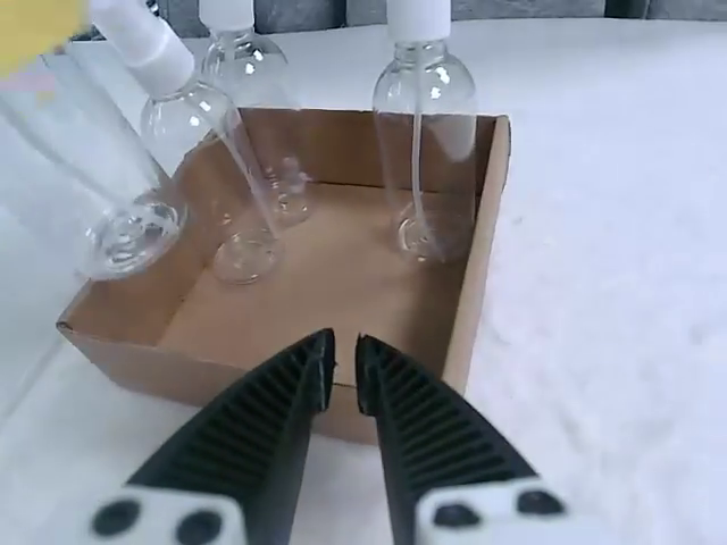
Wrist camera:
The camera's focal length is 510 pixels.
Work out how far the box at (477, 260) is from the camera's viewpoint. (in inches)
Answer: 8.0 in
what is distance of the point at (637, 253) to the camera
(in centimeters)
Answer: 25.6 cm
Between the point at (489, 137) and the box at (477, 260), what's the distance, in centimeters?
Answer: 7.1 cm
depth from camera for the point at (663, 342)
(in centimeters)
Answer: 22.3 cm
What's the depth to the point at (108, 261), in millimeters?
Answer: 190 mm
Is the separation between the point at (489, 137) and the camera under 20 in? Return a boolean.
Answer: True
